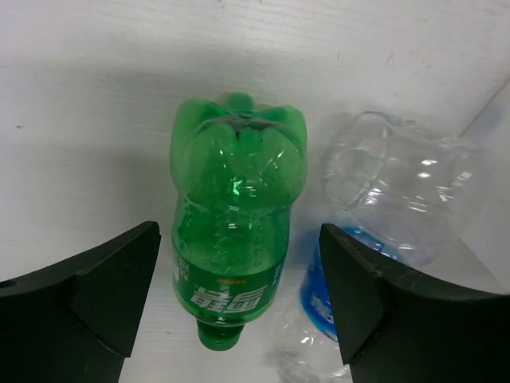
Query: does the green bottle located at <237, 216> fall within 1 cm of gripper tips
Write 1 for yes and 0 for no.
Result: 0
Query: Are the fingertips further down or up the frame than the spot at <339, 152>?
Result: In the frame, the fingertips appear further down.
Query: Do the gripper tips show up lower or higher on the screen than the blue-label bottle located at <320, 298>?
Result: The gripper tips are higher in the image.
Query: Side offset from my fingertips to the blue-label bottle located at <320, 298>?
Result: Close to 4.3 cm to the right.
